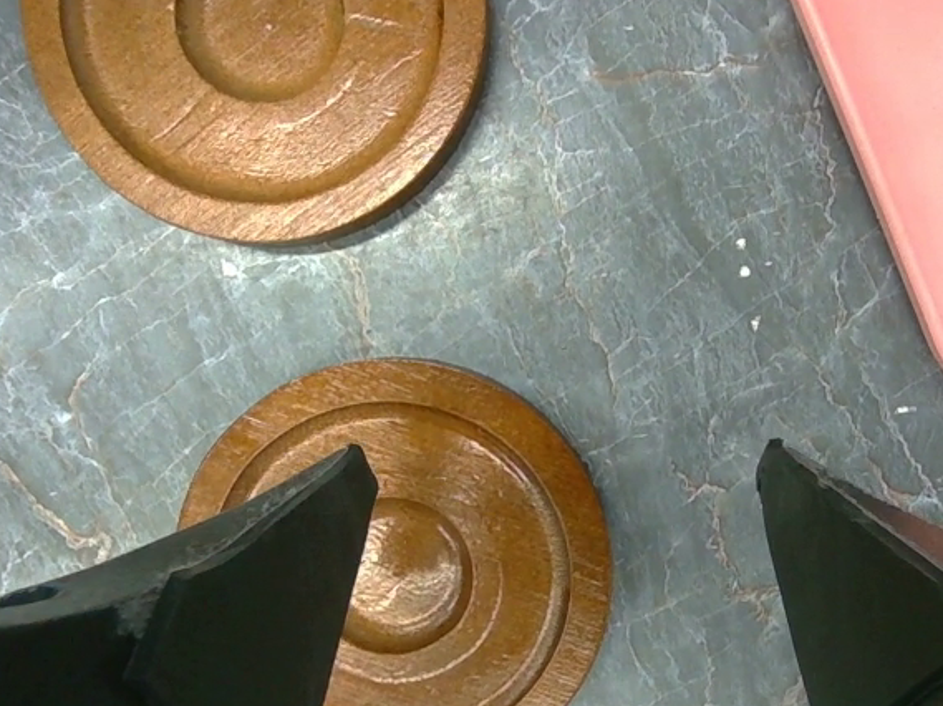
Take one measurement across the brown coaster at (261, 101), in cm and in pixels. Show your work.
Actual span ≈ 9.9 cm
Opposite edges: (52, 111), (469, 111)
Apparent span = 469 − 52 = 417 px
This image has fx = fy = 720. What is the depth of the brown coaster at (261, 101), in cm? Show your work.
Distance = focal length × actual span / apparent span = 720 × 9.9 / 417 = 17.1 cm
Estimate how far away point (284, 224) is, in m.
0.171
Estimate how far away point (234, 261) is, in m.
0.183
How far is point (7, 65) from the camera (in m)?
0.179
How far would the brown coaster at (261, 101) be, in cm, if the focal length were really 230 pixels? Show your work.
Distance = focal length × actual span / apparent span = 230 × 9.9 / 417 = 5.5 cm
